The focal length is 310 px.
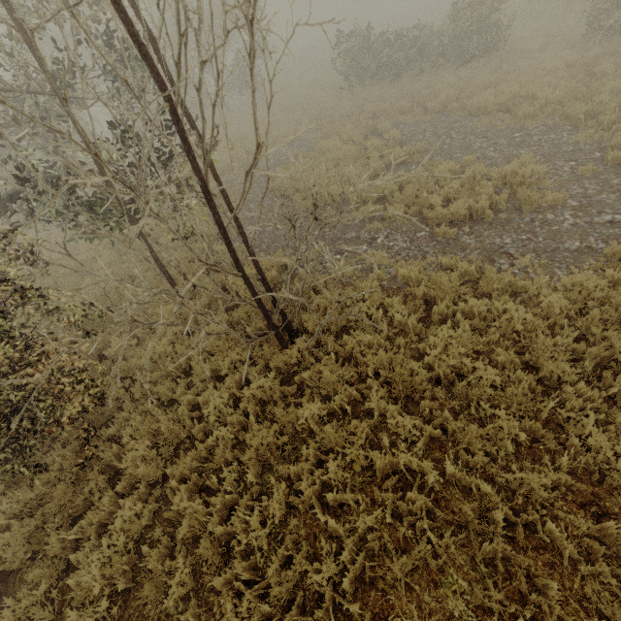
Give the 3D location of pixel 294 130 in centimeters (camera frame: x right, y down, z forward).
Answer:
(-95, -1065, 1838)

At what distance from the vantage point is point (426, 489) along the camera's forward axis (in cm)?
401

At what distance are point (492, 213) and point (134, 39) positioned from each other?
761cm

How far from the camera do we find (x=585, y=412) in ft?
12.7

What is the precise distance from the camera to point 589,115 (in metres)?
10.2

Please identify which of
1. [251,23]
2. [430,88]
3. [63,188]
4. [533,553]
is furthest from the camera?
[430,88]

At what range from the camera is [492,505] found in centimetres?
349

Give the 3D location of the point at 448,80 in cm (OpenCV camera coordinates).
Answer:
(719, -1198, 1614)

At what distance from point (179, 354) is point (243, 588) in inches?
163

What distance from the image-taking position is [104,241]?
1245 cm

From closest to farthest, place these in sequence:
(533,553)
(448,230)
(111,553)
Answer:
(533,553), (111,553), (448,230)

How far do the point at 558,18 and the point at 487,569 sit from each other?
3314 cm

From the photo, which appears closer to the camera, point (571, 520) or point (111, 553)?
point (571, 520)

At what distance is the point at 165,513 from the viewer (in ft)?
14.0

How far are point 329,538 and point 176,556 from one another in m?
2.12

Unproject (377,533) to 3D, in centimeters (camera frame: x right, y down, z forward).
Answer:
(80, 263, 367)

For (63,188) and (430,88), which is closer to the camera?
(63,188)

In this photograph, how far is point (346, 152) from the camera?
12.3 m

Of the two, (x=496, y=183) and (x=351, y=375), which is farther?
(x=496, y=183)

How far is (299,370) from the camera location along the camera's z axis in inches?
224

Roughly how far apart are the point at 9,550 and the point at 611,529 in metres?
7.64

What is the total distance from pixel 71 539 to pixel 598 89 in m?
19.0

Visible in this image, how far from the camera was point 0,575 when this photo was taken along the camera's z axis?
15.1 ft
